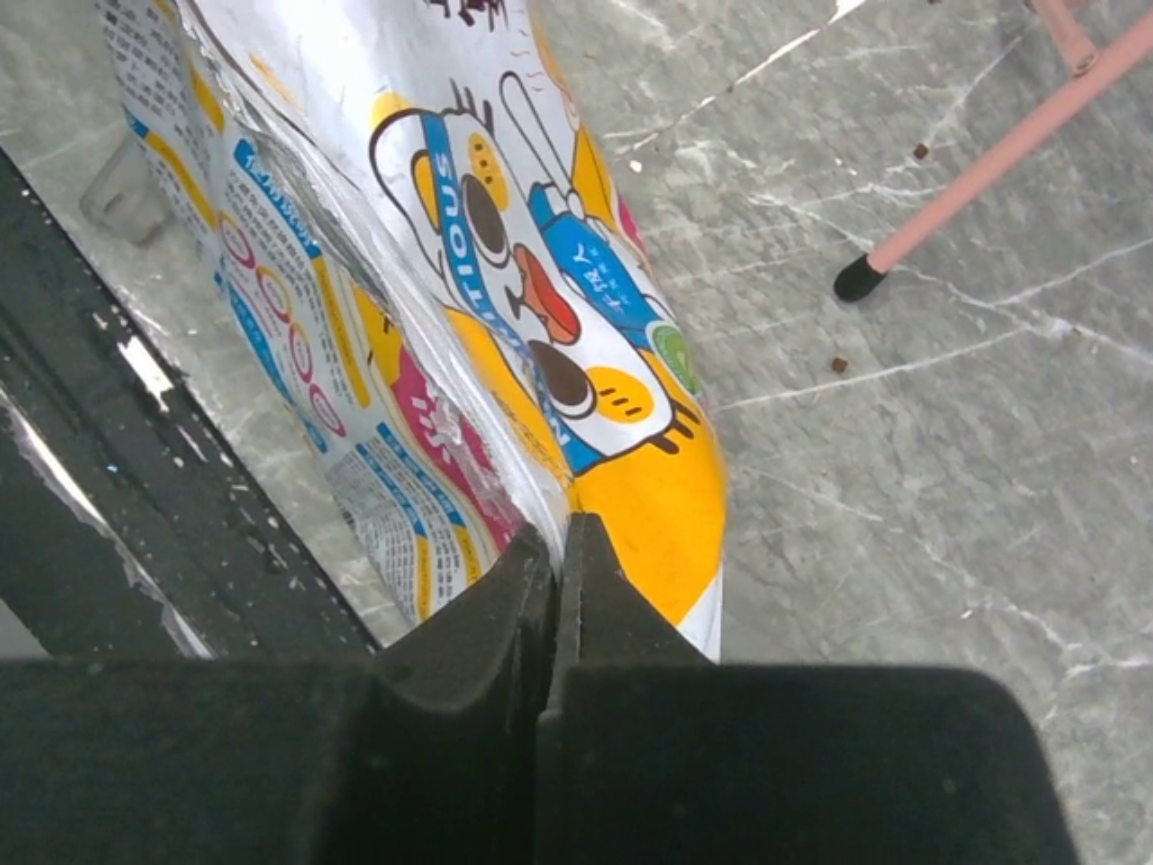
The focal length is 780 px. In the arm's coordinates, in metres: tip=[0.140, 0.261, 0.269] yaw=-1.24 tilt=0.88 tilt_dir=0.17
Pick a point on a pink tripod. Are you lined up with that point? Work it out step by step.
Pink tripod: at (1096, 67)
Spot straight below the gripper: (490, 461)
Gap right in the picture ≈ 0.246 m
Gap up in the picture ≈ 0.171 m
Picture right, in the arm's axes = (cos(yaw), sin(yaw)) = (cos(-1.24), sin(-1.24)) = (0.325, -0.946)
Picture up, in the arm's axes = (-sin(yaw), cos(yaw)) = (0.946, 0.325)
Move = gap right × picture right + gap up × picture up = 0.246 × (0.325, -0.946) + 0.171 × (0.946, 0.325) = (0.242, -0.177) m
New position = tip + move = (0.140, 0.261) + (0.242, -0.177) = (0.382, 0.084) m
Length of the move = √(0.242² + (-0.177)²) = 0.300 m
Lined up (within 0.02 m)? 0.300 ≥ 0.02, so no
